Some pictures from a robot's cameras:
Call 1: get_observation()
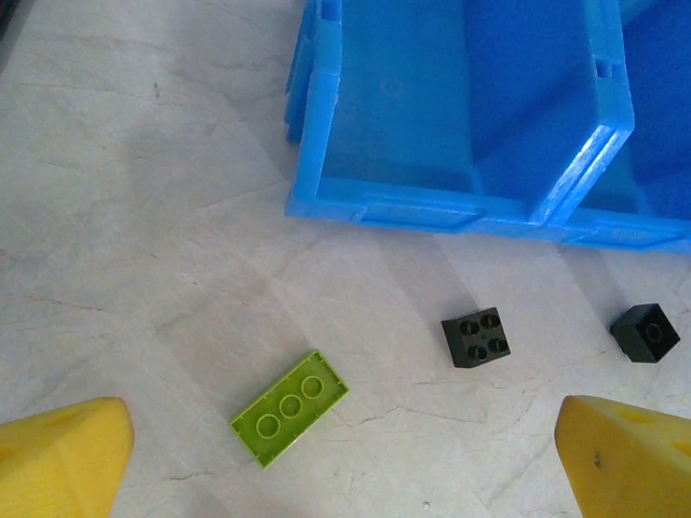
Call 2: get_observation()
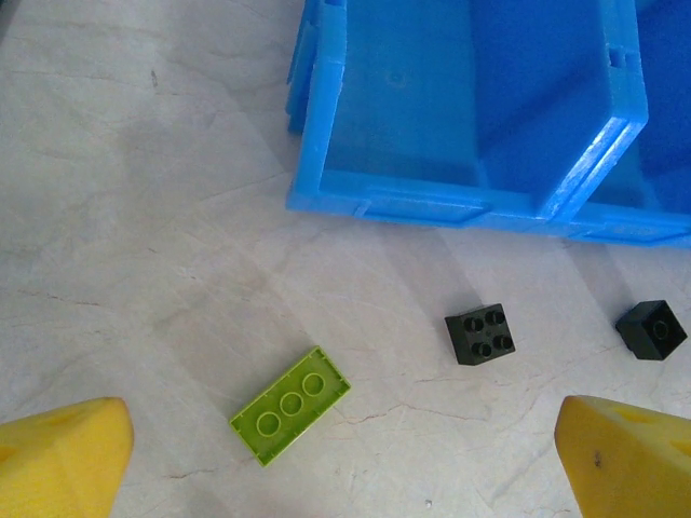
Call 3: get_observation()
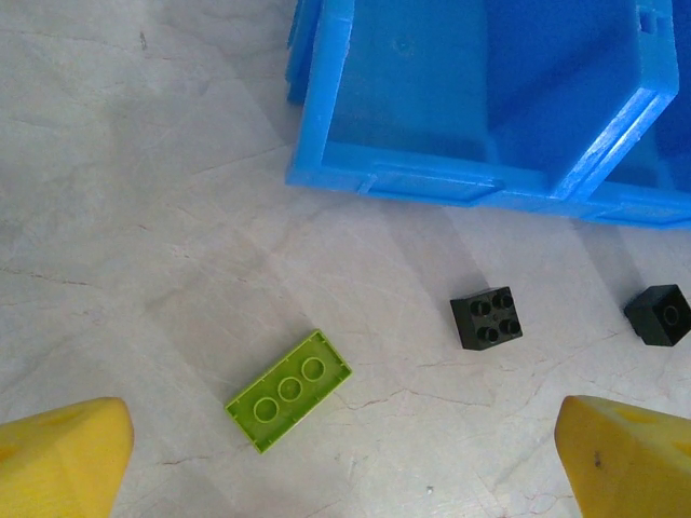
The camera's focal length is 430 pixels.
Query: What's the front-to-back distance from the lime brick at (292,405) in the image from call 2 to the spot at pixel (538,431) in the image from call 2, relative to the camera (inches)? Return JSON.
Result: {"estimate_in": 1.8}
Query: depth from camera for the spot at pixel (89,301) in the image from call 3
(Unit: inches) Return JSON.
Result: {"estimate_in": 8.5}
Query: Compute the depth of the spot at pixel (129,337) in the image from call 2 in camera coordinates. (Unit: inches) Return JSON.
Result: {"estimate_in": 9.0}
